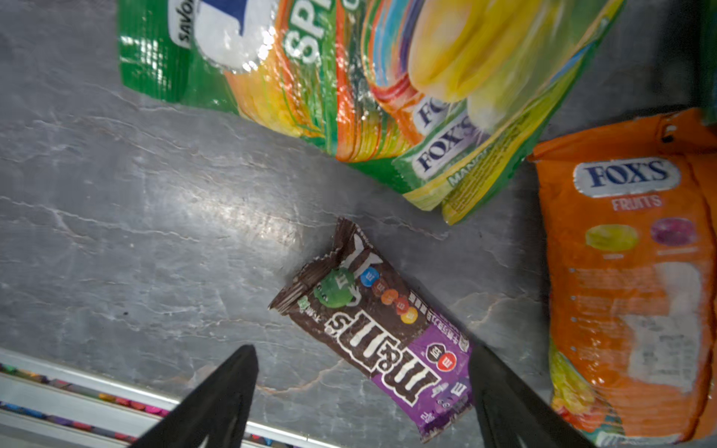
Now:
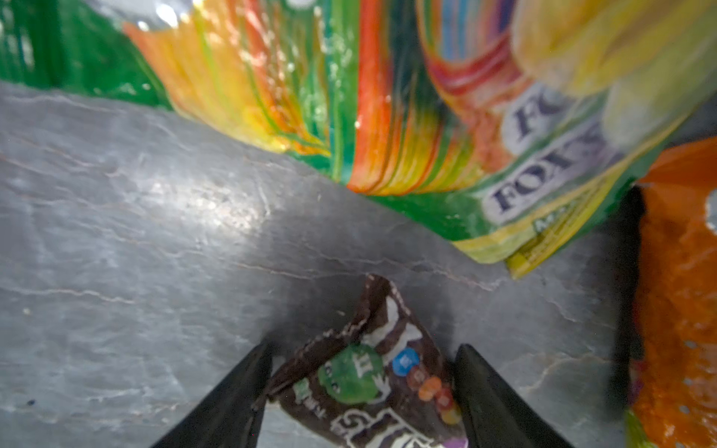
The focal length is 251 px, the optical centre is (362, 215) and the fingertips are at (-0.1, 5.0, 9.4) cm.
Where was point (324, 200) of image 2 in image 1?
[324, 172]
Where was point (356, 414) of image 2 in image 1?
[340, 315]
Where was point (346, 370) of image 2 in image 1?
[331, 285]
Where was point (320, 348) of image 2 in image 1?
[312, 269]
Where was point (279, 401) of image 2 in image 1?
[289, 315]
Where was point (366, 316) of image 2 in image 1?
[340, 246]
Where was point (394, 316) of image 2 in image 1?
[360, 247]
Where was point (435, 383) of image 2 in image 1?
[393, 293]
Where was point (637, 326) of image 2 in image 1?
[548, 267]
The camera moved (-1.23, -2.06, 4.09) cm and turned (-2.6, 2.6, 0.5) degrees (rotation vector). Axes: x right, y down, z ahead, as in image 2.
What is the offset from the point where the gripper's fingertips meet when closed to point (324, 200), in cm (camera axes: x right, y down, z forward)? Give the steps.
In image 1: (324, 172)
Lens distortion: small
Without the rotation = (324, 172) rotated by (2.6, -2.6, -0.5) degrees = (311, 160)
Shift in y = 160 - 200 = -40 px
Pixels from centre = 160 - 215 = -55 px
Depth = (focal length × move down - pixels from centre × move ahead) / shift = (251 × (-2.06) - (-55) × 4.09) / (-40) = (-517.06 - (-224.95)) / (-40) = -292.11 / (-40) = 7.3 cm
Right of the camera = (x - centre x) × depth / focal length = (324 - 362) × 7.3 / 251 = -1.1 cm
Down from the camera = (y - centre y) × depth / focal length = (200 - 215) × 7.3 / 251 = -0.4 cm
From the fingertips = (right, down, depth) - fingertips = (-1.1, -0.4, 7.3) - (-0.1, 5.0, 9.4) = (-1.0, -5.4, -2.1) cm
Is that point where the fingertips would close? no
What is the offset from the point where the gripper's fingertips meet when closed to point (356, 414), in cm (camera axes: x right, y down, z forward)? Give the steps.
In image 1: (340, 315)
Lens distortion: small
Without the rotation = (340, 315) rotated by (2.6, -2.6, -0.5) degrees = (330, 303)
Shift in y = 303 - 414 = -111 px
Pixels from centre = 303 - 215 = 88 px
Depth = (focal length × move down - pixels from centre × move ahead) / shift = (251 × (-2.06) - 88 × 4.09) / (-111) = (-517.06 - 359.92) / (-111) = -876.98 / (-111) = 7.9 cm
Right of the camera ≈ -0.2 cm
Down from the camera ≈ 5.9 cm
From the fingertips = (right, down, depth) - fingertips = (-0.2, 5.9, 7.9) - (-0.1, 5.0, 9.4) = (-0.1, 0.9, -1.5) cm
Is that point where the fingertips would close? yes
